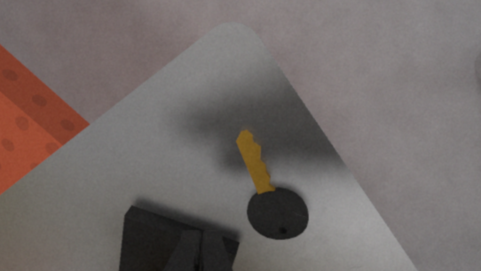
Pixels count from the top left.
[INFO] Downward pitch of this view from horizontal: 61 deg
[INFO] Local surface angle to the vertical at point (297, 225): 90 deg
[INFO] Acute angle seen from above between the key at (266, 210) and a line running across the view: 78 deg
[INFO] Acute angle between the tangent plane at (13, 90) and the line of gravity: 0 deg
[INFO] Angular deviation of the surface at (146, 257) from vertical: 90 deg
